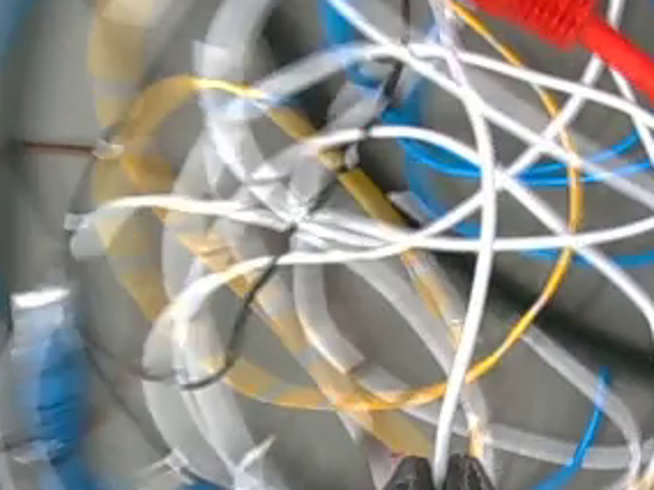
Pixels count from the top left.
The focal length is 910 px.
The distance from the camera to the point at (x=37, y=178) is 23.8 centimeters.
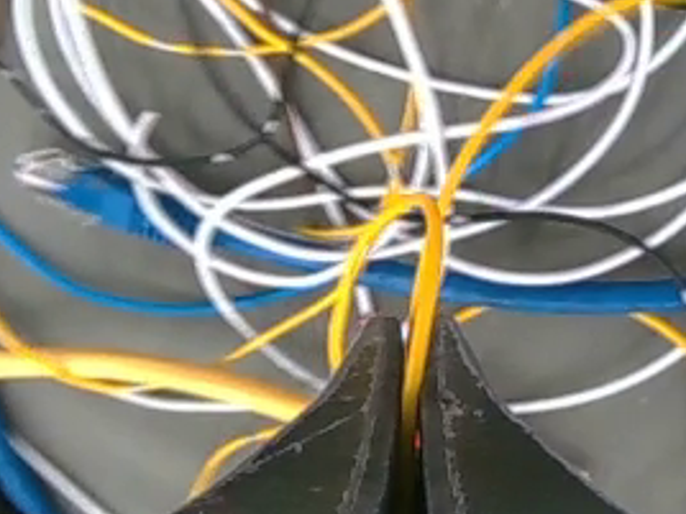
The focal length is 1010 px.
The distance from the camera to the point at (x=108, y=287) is 22.1 centimeters.
